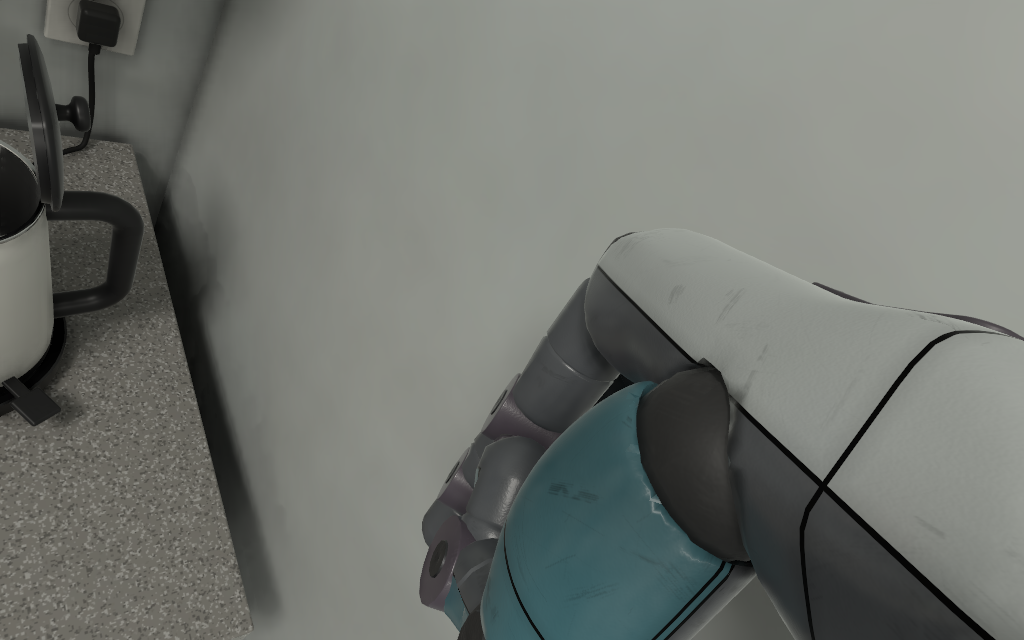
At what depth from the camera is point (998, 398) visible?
0.218 ft

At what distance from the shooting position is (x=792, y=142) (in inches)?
10.63

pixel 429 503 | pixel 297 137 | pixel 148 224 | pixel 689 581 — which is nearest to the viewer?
pixel 689 581

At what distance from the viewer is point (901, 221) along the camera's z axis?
24.2 cm

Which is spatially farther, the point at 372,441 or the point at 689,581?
the point at 372,441

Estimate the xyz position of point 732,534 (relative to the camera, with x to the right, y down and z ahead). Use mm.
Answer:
(31, 31, 90)

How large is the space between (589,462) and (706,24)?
10.47 inches

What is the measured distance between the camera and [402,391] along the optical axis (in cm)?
49.7

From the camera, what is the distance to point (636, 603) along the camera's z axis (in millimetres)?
95

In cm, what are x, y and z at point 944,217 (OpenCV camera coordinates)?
(15.9, -3.8, 23.2)

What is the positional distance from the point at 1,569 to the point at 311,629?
0.27 meters

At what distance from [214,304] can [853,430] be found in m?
0.84

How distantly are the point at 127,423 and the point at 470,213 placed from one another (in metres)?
0.44

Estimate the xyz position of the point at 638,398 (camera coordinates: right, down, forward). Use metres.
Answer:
(0.021, 0.013, 0.103)

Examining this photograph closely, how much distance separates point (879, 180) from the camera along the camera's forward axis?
0.25 meters

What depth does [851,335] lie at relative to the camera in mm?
83

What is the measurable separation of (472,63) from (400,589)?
1.331 ft

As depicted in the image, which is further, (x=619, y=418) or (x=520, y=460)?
(x=520, y=460)

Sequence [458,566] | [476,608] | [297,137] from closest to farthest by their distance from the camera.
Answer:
[476,608] < [458,566] < [297,137]

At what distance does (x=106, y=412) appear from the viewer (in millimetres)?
619

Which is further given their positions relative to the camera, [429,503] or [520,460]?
[429,503]

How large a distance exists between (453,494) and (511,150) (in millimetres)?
257

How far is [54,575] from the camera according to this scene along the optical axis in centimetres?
52.6
